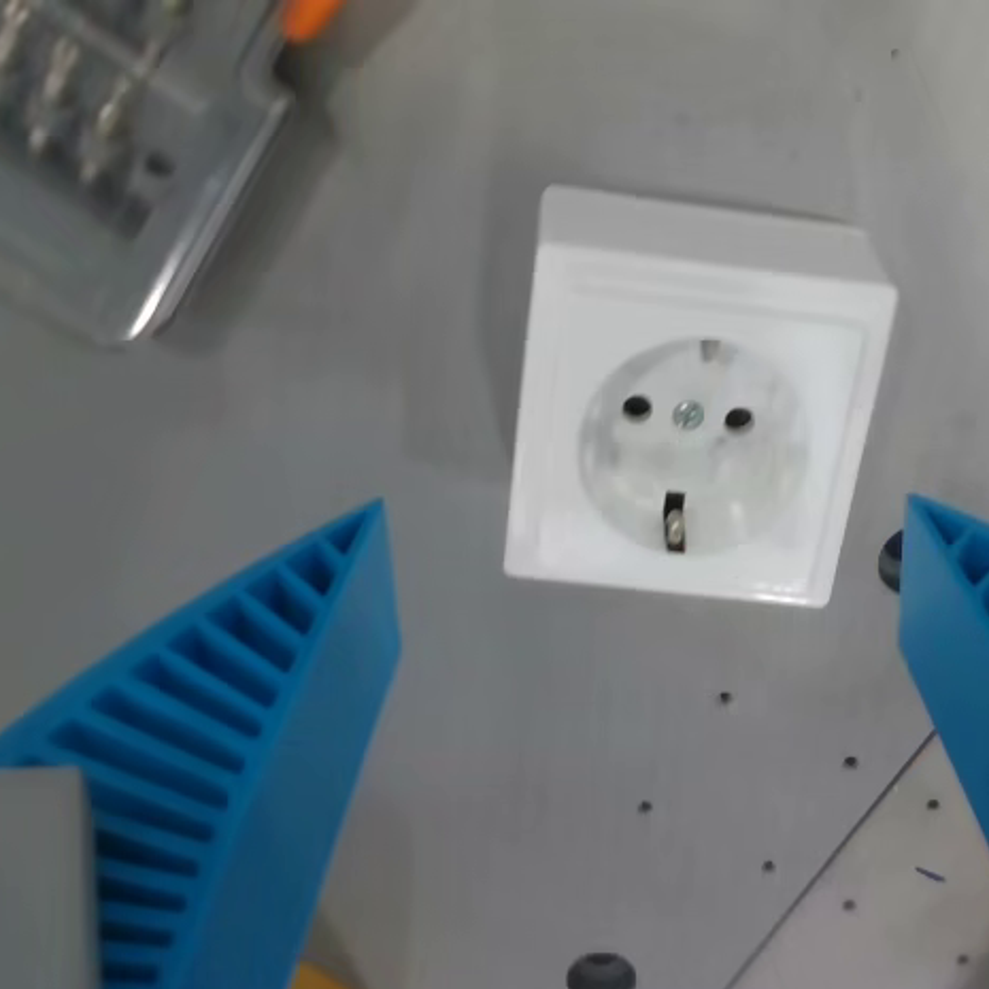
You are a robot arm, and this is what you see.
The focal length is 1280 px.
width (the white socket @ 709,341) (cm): 6.0
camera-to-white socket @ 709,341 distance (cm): 22.4
